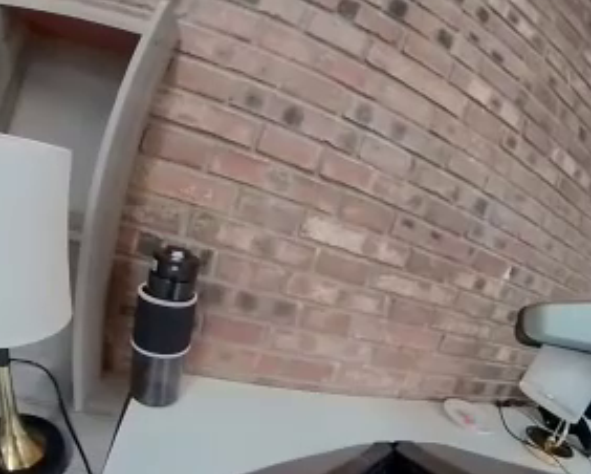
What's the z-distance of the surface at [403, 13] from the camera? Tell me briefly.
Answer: Around 56.3 centimetres.
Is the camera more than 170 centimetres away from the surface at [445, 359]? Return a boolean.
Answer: false
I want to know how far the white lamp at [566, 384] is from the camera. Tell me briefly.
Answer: About 13.6 centimetres from the camera.
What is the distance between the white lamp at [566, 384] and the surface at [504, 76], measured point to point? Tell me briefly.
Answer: Just about 74.3 centimetres.
